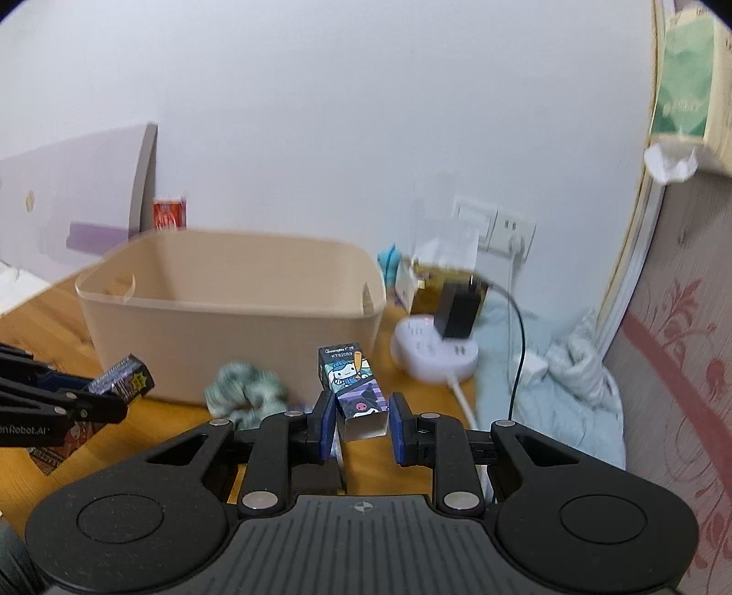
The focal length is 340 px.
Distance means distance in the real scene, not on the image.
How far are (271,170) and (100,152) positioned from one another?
1.968ft

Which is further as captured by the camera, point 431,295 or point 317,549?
point 431,295

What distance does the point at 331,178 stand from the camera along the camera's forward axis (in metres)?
0.68

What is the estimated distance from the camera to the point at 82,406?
0.470 feet

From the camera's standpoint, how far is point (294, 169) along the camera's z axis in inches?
27.00

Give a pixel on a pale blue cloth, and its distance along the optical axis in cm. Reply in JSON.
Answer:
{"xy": [562, 389], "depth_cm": 52.4}

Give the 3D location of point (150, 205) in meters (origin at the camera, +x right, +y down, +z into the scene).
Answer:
(-0.605, -0.332, 0.798)

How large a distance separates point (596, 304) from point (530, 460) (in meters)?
0.78

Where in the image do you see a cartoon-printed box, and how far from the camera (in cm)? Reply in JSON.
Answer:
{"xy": [353, 384], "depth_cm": 14.1}

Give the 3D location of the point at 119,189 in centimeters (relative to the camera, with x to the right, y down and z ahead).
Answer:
(-66.9, -36.5, 71.1)

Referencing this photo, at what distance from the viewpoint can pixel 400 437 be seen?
3.90 inches

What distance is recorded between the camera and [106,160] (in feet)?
2.29

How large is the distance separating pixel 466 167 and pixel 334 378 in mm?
611

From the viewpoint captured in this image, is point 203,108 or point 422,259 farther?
point 203,108

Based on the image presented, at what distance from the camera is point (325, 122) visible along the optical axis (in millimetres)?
626

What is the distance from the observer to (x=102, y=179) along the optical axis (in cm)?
71.6

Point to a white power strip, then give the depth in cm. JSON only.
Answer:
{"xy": [429, 353], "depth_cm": 40.0}

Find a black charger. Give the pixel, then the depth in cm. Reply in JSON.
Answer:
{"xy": [458, 311], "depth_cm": 40.8}

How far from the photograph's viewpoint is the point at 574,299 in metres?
0.67

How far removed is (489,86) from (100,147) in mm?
1051

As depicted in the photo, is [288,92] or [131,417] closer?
[131,417]
